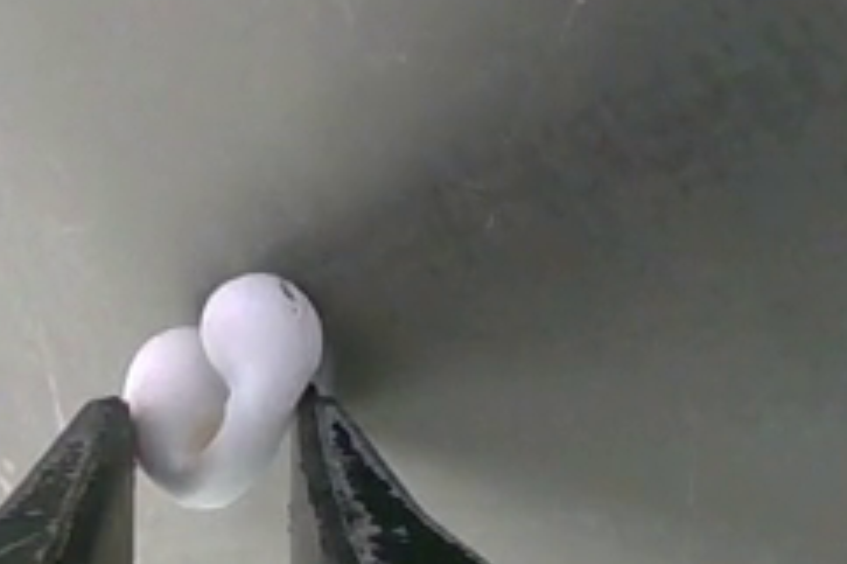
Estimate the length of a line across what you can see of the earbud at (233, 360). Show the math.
True span ≈ 2.6 cm
Edge pixels: (154, 480), (286, 281)
Span in pixels = √((286 − 154)² + (480 − 281)²) = 239 px
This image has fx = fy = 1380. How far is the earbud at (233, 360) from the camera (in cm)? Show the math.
Distance = focal length × true span ÷ span in pixels = 1380 × 2.6 ÷ 239 = 15.0 cm
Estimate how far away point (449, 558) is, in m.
0.099
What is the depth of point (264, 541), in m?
0.173
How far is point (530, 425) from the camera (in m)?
0.135
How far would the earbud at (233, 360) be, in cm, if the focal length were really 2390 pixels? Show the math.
Distance = focal length × true span ÷ span in pixels = 2390 × 2.6 ÷ 239 = 26.0 cm
